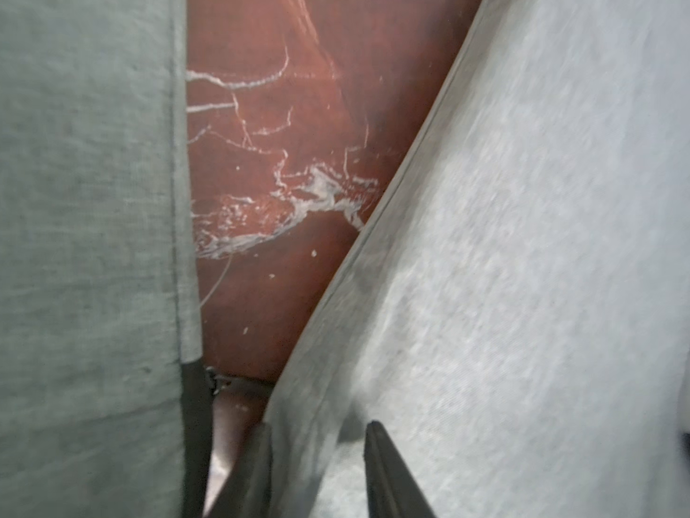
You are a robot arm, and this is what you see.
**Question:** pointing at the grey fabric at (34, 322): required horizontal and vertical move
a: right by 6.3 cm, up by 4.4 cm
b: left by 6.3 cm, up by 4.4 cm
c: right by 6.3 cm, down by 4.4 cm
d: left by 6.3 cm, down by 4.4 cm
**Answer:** b: left by 6.3 cm, up by 4.4 cm

